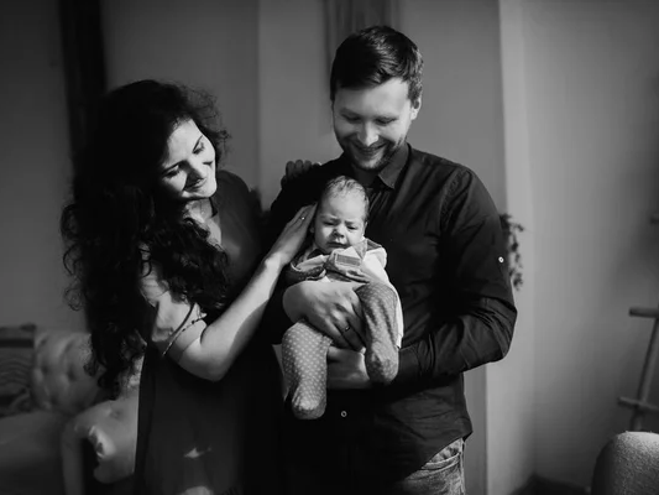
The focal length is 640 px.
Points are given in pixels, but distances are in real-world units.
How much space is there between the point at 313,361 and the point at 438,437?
316 millimetres

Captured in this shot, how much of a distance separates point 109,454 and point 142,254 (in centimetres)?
163

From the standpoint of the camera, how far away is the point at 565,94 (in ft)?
7.63

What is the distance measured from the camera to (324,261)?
130 cm

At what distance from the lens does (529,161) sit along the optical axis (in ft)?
8.01

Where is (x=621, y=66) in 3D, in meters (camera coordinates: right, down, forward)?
(1.00, -0.62, 2.20)

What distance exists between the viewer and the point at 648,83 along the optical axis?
2157mm

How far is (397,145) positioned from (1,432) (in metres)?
3.11

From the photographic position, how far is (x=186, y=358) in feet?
4.21

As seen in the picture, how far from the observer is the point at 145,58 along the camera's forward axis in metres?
3.54

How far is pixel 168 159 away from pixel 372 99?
430mm

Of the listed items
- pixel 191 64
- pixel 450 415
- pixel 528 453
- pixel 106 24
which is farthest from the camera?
pixel 106 24

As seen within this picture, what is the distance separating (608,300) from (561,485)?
81 centimetres

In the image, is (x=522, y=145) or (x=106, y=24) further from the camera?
(x=106, y=24)

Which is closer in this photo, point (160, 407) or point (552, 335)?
point (160, 407)

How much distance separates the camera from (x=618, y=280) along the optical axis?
2.32 m

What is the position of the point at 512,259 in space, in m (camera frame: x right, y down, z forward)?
(0.69, 0.04, 2.41)

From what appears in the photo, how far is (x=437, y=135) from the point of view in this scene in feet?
7.74

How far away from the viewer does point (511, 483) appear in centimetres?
256

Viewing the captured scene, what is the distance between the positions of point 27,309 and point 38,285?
0.17 meters

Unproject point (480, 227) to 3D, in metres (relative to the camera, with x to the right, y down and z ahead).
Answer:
(0.29, -0.04, 1.24)

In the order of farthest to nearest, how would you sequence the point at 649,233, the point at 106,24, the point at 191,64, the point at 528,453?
1. the point at 106,24
2. the point at 191,64
3. the point at 528,453
4. the point at 649,233

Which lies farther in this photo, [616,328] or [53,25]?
[53,25]
